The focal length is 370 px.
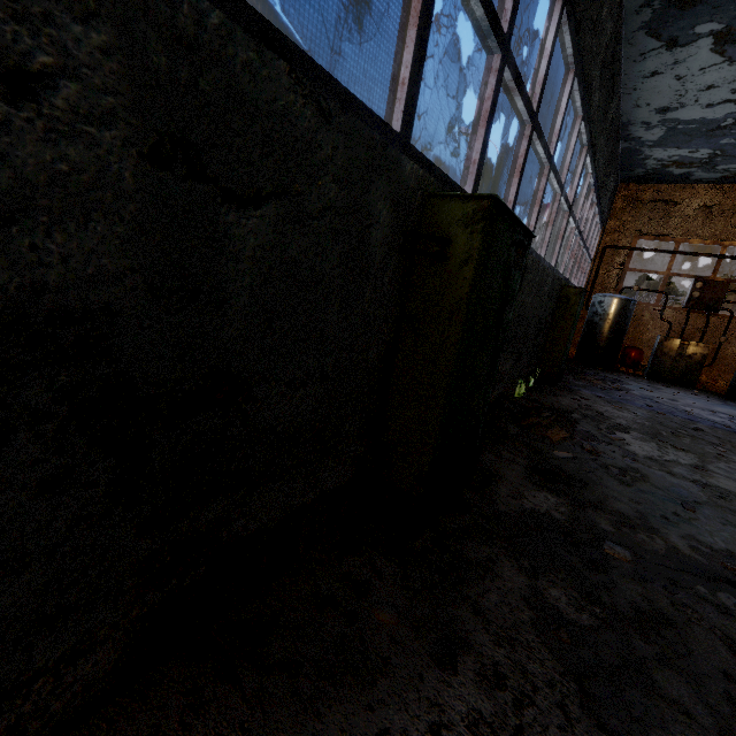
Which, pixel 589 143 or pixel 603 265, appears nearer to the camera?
pixel 589 143

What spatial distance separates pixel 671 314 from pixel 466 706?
16.5m

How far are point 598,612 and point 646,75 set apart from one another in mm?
10352

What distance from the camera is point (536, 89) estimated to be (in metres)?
3.98

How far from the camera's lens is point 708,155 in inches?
422

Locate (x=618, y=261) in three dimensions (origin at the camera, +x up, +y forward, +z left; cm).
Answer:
(415, 1437, -977)

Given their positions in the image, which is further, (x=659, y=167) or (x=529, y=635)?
(x=659, y=167)

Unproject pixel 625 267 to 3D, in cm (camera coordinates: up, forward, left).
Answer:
(391, 1430, -999)

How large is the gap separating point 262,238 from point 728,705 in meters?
3.37

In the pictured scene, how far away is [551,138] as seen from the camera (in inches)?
200

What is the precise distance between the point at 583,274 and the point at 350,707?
1447cm

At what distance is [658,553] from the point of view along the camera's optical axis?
10.5ft

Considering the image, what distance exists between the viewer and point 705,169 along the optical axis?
11.6 m

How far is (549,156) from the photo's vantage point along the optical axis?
4.97 meters

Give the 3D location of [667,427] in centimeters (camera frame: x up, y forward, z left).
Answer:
(-119, 736, -599)

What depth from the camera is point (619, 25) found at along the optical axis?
20.3 feet

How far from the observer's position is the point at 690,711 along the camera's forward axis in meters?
1.91

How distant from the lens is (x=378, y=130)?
1998 mm

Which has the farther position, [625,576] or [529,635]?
[625,576]

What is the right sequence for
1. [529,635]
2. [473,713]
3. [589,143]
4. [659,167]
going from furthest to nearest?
[659,167], [589,143], [529,635], [473,713]

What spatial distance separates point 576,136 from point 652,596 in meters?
6.52

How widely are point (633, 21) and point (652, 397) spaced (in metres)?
8.48

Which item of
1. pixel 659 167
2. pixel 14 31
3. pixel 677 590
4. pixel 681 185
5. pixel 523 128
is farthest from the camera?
pixel 681 185
